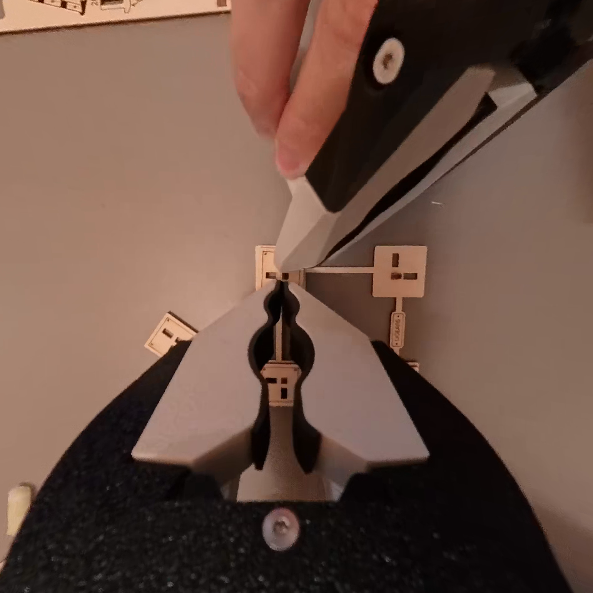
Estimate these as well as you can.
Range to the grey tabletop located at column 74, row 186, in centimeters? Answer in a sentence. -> The grey tabletop located at column 74, row 186 sits 15.5 cm from the camera.
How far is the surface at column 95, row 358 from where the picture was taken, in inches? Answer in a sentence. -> The range from the camera to the surface at column 95, row 358 is 6.4 in.
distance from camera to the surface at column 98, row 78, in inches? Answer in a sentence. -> The surface at column 98, row 78 is at a depth of 6.0 in.
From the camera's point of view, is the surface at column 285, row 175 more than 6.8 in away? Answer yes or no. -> no
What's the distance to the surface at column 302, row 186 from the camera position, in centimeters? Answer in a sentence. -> The range from the camera to the surface at column 302, row 186 is 9.2 cm.
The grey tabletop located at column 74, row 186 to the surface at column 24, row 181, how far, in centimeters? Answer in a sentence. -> Measured in 3D, the distance from the grey tabletop located at column 74, row 186 to the surface at column 24, row 181 is 2.6 cm.
